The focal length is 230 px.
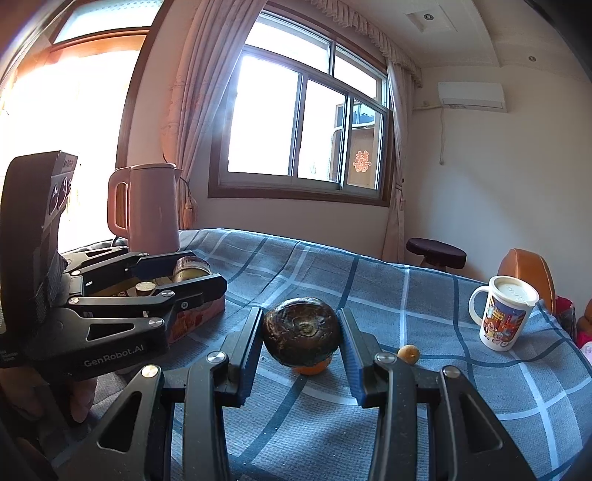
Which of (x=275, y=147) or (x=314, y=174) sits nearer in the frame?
(x=275, y=147)

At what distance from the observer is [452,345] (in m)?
0.255

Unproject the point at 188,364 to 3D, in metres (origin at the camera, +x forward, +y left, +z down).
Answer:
(0.198, 0.115, 0.115)

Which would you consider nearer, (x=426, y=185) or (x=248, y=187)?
(x=248, y=187)

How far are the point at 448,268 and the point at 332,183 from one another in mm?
1354

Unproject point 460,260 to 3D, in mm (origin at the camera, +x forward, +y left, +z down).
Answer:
(1576, -1375, 46)

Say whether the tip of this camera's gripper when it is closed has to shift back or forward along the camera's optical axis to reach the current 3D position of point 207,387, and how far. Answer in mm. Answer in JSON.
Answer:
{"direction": "back", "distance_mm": 69}

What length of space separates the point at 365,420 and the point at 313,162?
1.760 meters

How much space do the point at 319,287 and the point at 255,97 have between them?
140.8 cm

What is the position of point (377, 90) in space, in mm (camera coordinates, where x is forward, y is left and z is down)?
(1918, -873, -1813)

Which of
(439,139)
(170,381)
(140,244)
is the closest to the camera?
(170,381)

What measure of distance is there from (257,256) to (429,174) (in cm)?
238.5

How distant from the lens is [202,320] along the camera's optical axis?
0.275 m

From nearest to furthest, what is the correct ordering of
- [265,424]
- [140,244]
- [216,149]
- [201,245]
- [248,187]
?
[265,424], [140,244], [201,245], [216,149], [248,187]

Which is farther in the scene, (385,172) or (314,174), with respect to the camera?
(385,172)

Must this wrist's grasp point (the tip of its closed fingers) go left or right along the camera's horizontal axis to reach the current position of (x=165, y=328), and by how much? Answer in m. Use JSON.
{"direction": "left", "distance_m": 0.065}

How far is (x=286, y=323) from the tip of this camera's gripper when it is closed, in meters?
0.027

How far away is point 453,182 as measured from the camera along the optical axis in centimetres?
187.1

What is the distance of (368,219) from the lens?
82.94 inches

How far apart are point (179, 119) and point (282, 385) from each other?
3.885 ft

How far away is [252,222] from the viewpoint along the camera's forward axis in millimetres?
1402

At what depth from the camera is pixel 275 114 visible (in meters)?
1.355

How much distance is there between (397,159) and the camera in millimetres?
2039

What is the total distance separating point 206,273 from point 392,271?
34.5cm

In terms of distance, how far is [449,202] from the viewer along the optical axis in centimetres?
194.7

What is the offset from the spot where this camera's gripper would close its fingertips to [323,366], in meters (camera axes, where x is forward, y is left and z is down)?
(0.078, -0.023, 0.075)

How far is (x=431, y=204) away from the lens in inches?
83.23
